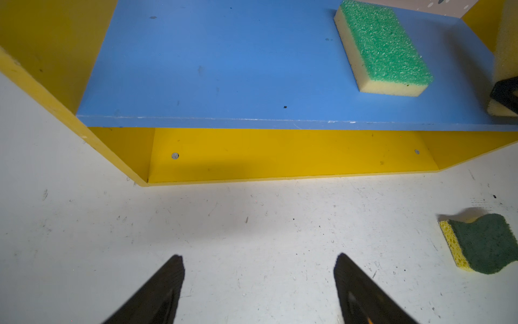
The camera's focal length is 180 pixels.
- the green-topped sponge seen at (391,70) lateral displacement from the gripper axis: 128 mm right.
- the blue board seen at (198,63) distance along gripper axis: 116 mm.
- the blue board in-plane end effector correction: 49 mm left, 85 mm up.
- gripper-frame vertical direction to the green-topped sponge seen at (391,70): Up.
